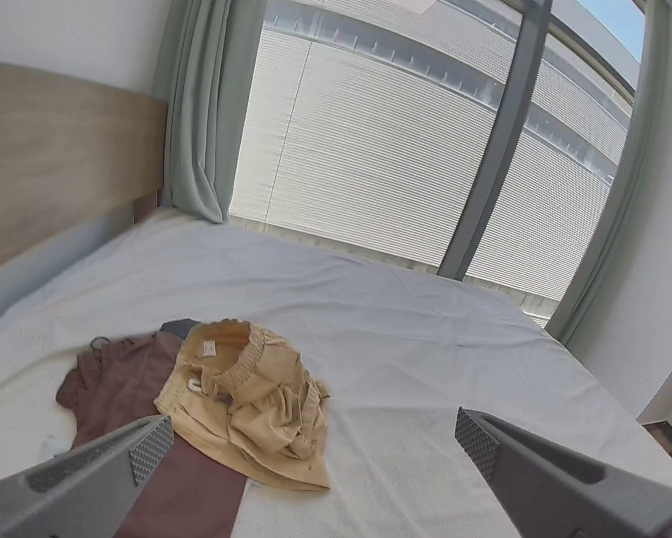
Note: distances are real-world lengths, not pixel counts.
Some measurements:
The distance of pixel (331, 535) from pixel (305, 173) is about 1369 mm.
In this image, the depth of pixel (260, 247) is roughly 1195 mm.
The depth gap between pixel (331, 535) and the farther pixel (519, 379) is 524 mm.
Measured in 3D, the distance from pixel (486, 332) to pixel (392, 333) is 479 mm.
Comparing how far pixel (486, 332) and pixel (392, 333) are from the camera, the farther is pixel (486, 332).
From pixel (427, 154) to pixel (260, 247) it is 994 mm.
The depth of pixel (305, 173) is 1413 mm.
